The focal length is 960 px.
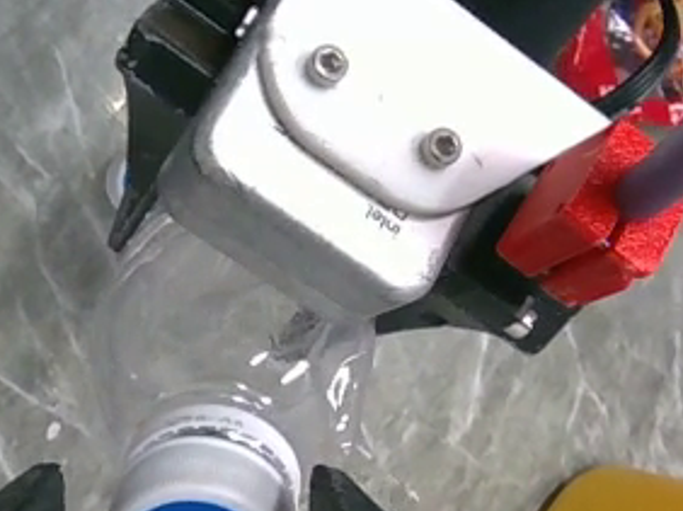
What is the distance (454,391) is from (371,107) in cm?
37.9

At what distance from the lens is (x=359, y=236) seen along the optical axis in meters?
0.138

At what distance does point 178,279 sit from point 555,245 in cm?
7.6

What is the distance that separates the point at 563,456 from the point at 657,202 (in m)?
0.444

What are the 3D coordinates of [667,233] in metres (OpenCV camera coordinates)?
(0.041, -0.002, 0.130)

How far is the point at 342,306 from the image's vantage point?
150mm

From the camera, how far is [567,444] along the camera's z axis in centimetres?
54.4

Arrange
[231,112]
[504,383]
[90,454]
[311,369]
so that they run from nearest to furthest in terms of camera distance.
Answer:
[231,112]
[311,369]
[90,454]
[504,383]

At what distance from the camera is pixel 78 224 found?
0.398m

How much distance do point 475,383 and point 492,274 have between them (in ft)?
1.215

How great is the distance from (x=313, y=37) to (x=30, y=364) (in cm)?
29.7

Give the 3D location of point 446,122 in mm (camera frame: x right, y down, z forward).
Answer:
(15, -19, 142)

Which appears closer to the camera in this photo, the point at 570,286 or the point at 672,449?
the point at 570,286

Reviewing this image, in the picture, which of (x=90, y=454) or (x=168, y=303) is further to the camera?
(x=90, y=454)

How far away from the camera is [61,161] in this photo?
0.393 m

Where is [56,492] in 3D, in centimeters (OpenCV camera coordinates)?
(-4.0, 3.3, 12.8)

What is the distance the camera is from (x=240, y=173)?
0.133 meters

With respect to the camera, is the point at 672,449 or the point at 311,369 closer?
the point at 311,369

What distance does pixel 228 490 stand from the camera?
13.9 cm

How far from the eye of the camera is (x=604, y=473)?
0.529 m

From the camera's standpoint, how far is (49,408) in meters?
0.398

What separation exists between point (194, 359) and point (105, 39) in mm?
262

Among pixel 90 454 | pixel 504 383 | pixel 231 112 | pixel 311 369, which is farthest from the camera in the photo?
pixel 504 383
